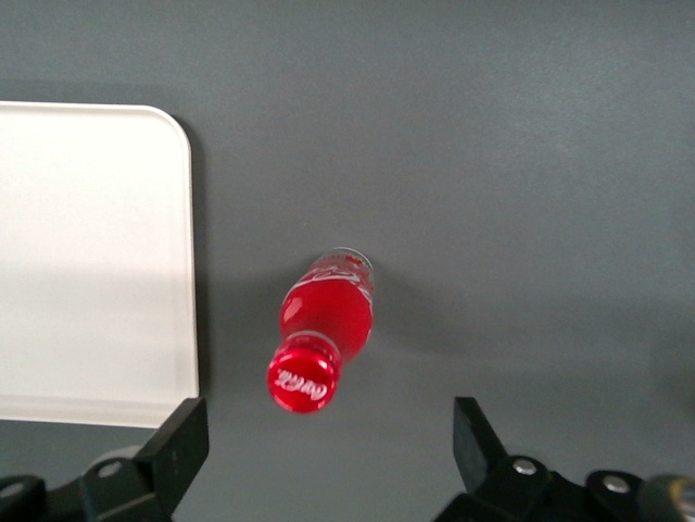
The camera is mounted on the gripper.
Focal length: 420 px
Operator: How far from the camera would you say the spot at pixel column 273, row 66 is? (Unit: inches) Digits only.
Robot: 12.7
Operator: Measure the straight-line distance from the spot at pixel column 409, row 191 to the spot at pixel column 384, row 174. (Unit: inches) Digits only.
Robot: 0.9
Operator: Tell me how far into the scene the spot at pixel column 442, row 484 sits, measured from the camera. (Unit: inches) Digits only.
Robot: 14.5
